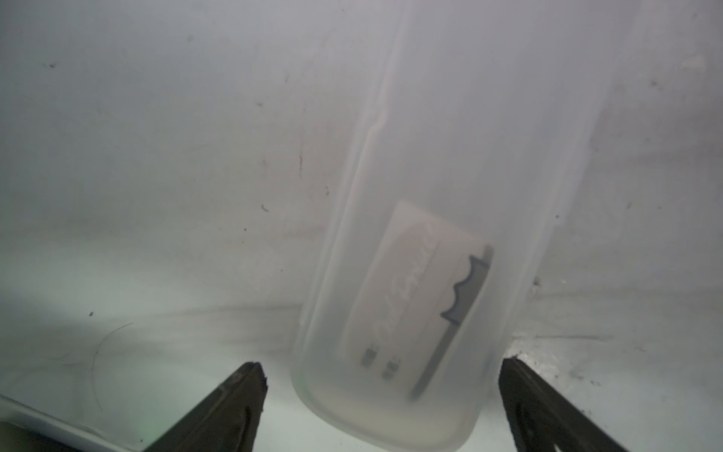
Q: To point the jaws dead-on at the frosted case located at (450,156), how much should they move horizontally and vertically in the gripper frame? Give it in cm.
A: right by 3.1 centimeters; up by 6.6 centimeters
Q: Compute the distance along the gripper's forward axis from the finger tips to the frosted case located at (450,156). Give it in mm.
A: 37 millimeters
